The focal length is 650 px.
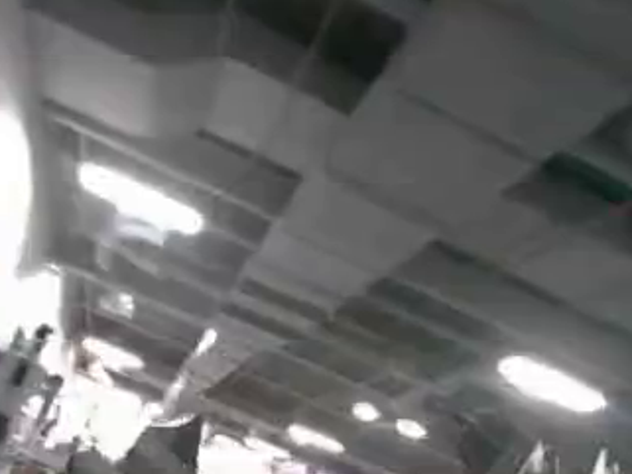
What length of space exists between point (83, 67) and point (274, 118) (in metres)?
1.55

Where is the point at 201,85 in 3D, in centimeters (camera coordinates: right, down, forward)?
(-91.4, -120.1, 526.3)

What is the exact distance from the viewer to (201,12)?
499.9 cm

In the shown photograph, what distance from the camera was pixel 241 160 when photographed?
20.657 ft

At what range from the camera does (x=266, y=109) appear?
17.516 feet

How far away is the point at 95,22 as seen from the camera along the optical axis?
4.79 meters

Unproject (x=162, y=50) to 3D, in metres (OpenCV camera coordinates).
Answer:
(-1.131, -1.366, 4.847)

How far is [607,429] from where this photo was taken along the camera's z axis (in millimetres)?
7783

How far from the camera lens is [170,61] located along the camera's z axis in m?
4.83

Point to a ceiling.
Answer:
[491,138]

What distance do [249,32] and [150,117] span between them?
112.4 cm

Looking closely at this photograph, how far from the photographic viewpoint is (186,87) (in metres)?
5.20

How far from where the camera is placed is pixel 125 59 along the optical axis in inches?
191.07
